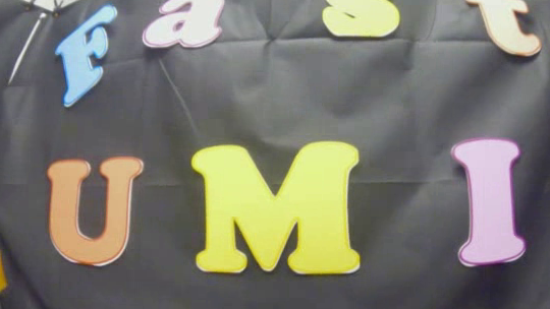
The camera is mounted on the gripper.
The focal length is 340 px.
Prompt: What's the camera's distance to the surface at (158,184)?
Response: 30.4 inches

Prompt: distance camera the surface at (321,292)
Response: 25.1 inches

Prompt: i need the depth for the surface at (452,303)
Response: 22.6 inches

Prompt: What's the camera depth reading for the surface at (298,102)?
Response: 29.6 inches

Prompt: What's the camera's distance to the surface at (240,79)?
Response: 31.2 inches

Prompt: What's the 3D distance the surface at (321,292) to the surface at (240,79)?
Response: 22.8 inches

